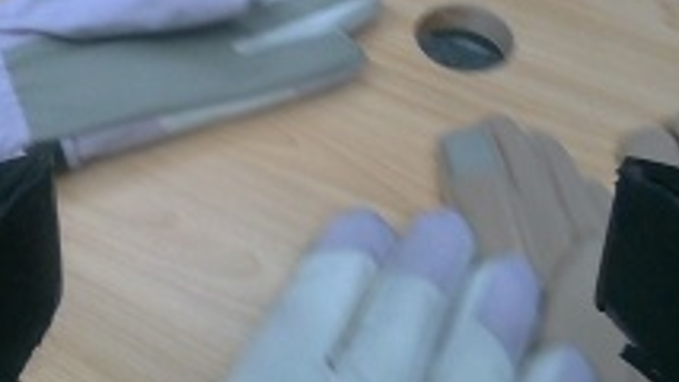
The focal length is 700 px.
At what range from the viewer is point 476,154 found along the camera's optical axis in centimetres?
30.0

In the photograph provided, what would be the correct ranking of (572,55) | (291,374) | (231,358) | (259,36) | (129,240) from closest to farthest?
(291,374), (231,358), (129,240), (259,36), (572,55)

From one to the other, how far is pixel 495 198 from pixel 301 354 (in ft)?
0.374

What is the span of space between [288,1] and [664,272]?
0.899 feet

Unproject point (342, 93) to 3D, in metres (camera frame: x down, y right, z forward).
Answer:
(-0.047, 0.001, 0.335)

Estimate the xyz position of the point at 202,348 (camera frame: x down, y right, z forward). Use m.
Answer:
(0.059, -0.052, 0.259)

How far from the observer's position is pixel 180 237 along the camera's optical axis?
0.285 m

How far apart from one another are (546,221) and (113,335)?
17.6 cm

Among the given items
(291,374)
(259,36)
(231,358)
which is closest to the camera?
(291,374)

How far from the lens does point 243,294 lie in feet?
0.895

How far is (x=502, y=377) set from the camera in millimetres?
223

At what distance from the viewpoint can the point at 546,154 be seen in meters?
0.305

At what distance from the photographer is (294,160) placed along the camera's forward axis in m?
0.311

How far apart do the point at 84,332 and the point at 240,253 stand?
68mm

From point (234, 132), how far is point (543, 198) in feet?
0.450

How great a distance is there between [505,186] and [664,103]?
0.347ft

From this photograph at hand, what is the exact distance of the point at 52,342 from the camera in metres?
0.255

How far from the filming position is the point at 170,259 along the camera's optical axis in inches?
10.97

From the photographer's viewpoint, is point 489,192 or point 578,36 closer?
point 489,192

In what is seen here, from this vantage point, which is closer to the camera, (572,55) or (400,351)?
(400,351)

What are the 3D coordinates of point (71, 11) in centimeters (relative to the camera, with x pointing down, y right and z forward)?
(-8.1, -12.1, 29.8)

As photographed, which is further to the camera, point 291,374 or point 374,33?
point 374,33

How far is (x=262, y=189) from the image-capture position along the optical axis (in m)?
0.301
